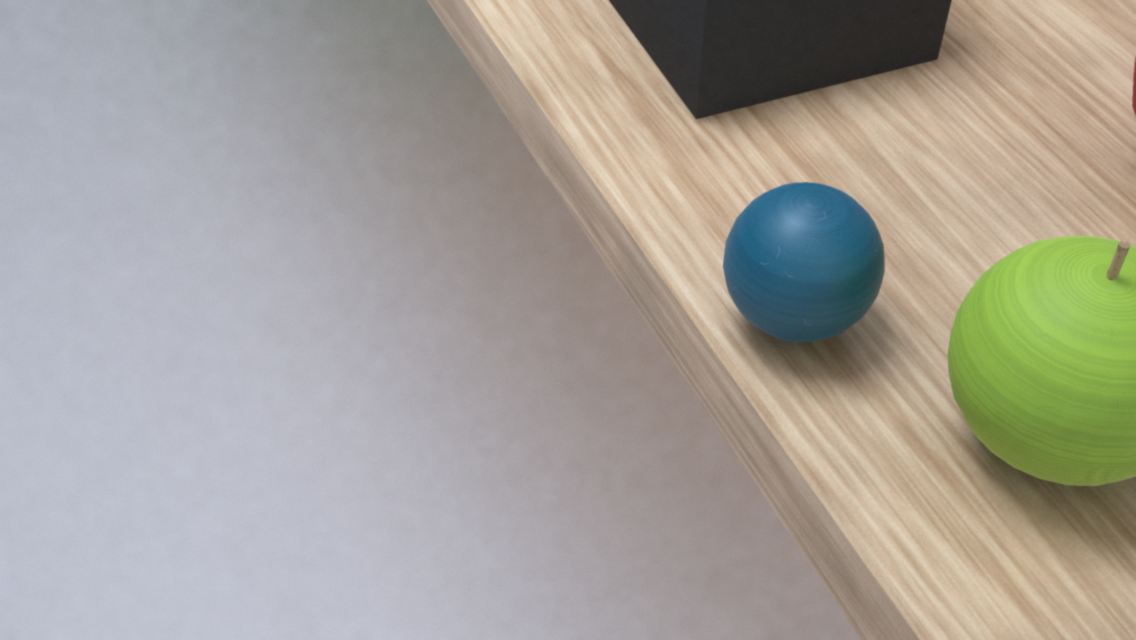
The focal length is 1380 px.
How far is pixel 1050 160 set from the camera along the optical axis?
43.4 cm

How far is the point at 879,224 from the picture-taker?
0.413 meters

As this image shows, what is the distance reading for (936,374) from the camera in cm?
37.1

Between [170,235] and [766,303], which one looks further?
[170,235]

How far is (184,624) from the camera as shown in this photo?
1022 millimetres

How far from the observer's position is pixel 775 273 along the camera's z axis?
0.352m

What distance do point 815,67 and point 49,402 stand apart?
90.1 cm

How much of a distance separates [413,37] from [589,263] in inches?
16.14

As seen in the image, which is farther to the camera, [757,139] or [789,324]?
[757,139]

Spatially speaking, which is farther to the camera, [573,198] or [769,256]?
[573,198]

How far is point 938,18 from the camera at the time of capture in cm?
45.6

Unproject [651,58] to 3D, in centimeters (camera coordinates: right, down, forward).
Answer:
(2.8, -8.9, 46.8)

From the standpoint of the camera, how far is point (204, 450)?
1.135 metres

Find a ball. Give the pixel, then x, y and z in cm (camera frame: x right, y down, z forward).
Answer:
(804,261), at (6.0, -1.5, 34.9)

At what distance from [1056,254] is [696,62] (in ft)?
0.481

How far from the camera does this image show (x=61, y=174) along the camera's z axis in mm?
1376

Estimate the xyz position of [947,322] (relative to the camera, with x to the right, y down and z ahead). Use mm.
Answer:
(106, 1, 385)
